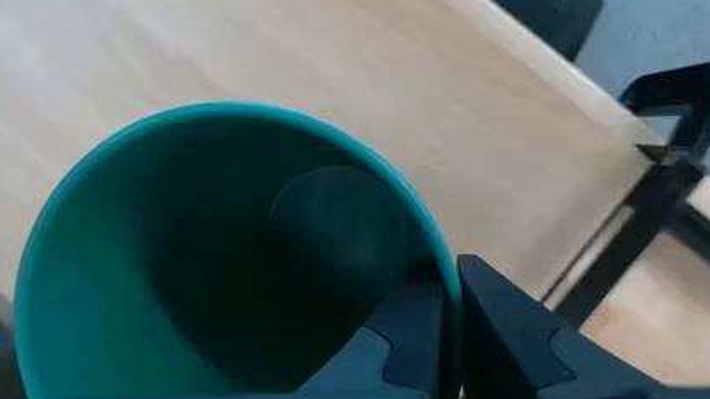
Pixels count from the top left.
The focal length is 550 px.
Tell me which of the spot at <396, 7> and the spot at <649, 29> is more distant from the lens.
spot at <649, 29>
How far away does the spot at <526, 127> sit from the point where this was shot in cm?
20.2
Estimate the distance between the camera and the spot at <147, 156>. Answer in cm.
10.7
